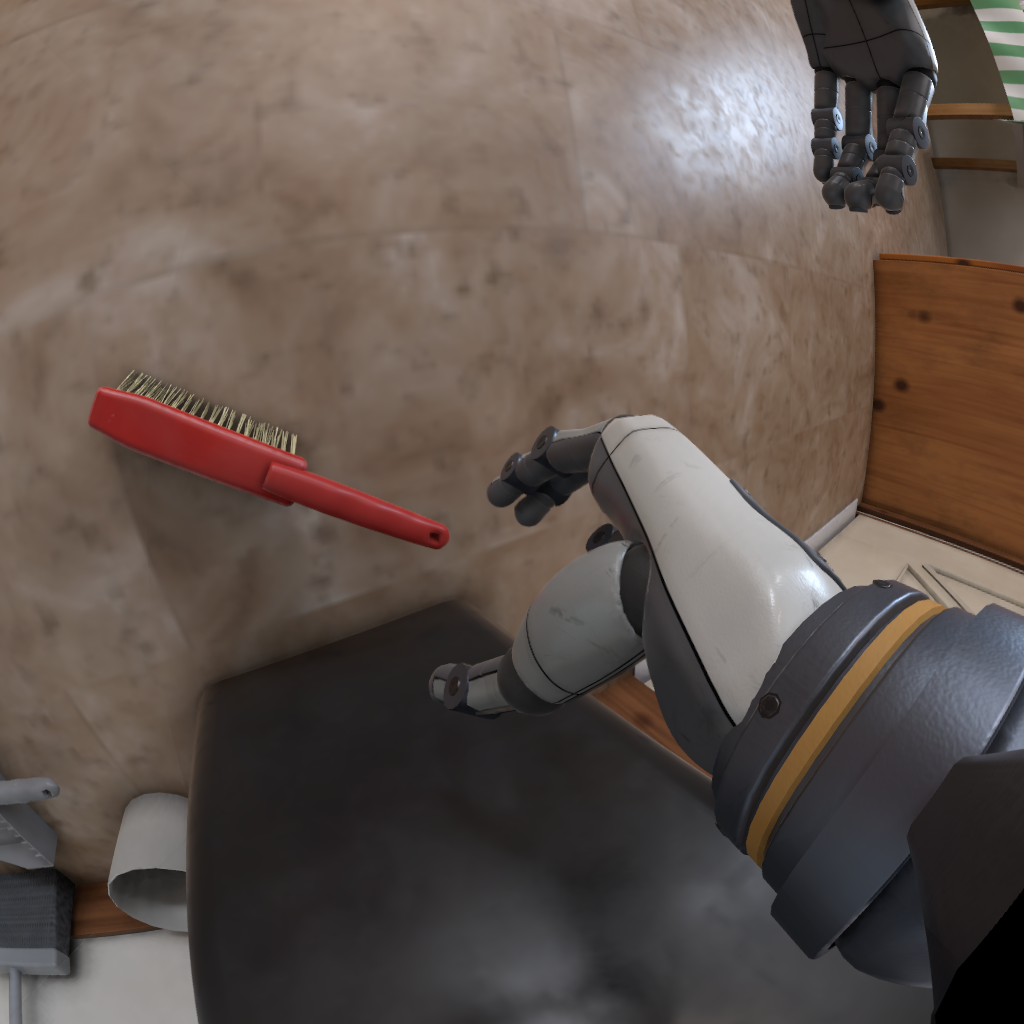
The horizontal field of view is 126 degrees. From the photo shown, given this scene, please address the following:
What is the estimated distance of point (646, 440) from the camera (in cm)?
11.9

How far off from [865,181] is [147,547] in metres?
0.512

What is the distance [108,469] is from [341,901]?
33.5 centimetres

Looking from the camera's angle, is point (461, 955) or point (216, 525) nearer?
point (461, 955)

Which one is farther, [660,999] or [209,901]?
[209,901]

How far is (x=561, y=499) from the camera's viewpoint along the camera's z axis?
21.4 centimetres

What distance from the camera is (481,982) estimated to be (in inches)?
4.89

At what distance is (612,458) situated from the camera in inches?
4.88

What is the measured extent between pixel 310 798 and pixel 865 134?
483 millimetres

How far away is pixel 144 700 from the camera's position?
31.3 cm

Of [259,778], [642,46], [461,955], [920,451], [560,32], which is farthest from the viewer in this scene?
[920,451]

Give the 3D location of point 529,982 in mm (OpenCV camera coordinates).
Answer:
(7, 197, 123)

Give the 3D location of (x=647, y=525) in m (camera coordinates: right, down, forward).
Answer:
(0.030, 0.003, 0.100)

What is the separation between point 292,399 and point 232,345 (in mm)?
66

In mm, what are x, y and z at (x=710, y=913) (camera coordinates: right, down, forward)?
(89, 179, 139)

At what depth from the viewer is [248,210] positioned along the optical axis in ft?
0.861

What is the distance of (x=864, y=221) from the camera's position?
76.8 centimetres

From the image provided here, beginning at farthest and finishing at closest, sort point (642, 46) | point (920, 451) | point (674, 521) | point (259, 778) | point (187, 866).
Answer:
point (920, 451), point (642, 46), point (259, 778), point (187, 866), point (674, 521)

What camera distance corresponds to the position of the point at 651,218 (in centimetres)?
45.0

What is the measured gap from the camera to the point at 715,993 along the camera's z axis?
10.1 centimetres

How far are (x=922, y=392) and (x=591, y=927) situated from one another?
131.9 cm

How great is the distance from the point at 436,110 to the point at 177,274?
26.2 cm

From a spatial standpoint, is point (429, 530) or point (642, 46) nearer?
point (429, 530)
